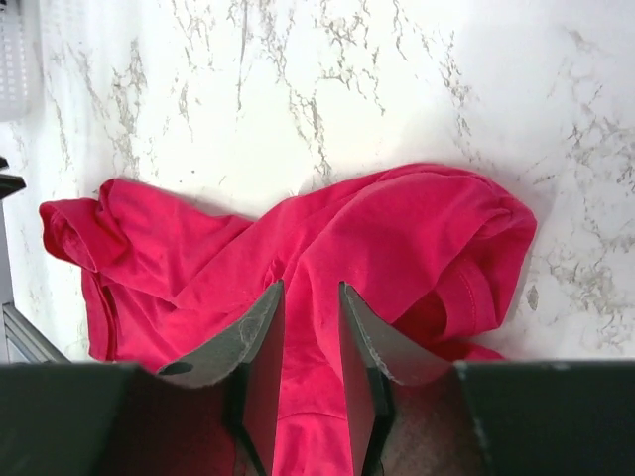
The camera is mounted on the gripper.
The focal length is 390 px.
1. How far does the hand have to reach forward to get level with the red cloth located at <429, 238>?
2.1 inches
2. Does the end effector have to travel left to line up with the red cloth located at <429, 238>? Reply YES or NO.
NO
